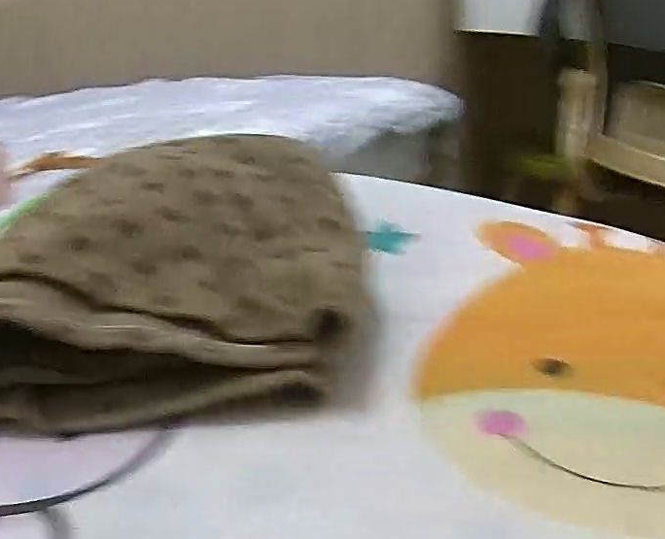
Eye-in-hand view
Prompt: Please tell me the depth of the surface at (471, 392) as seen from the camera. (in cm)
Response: 30.6 cm

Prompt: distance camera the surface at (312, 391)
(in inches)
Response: 12.2 in

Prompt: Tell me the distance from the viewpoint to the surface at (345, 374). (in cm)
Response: 32.4 cm

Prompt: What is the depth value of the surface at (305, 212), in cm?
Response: 39.0 cm

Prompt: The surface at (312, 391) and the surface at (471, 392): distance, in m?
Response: 0.068 m

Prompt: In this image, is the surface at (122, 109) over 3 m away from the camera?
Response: No

